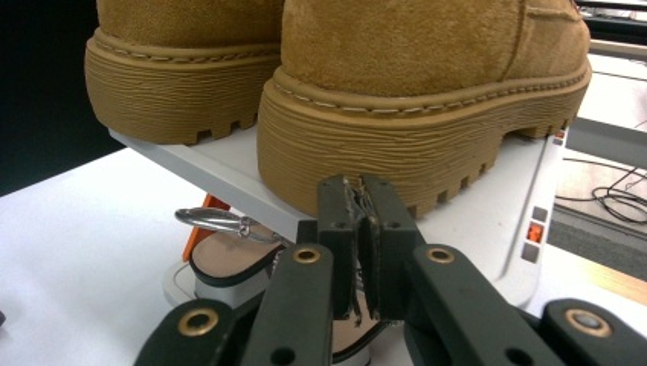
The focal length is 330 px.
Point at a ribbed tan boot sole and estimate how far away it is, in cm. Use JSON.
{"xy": [171, 95], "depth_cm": 15.5}
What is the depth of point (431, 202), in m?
0.113
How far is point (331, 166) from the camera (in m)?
0.099
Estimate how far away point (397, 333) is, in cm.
26.2
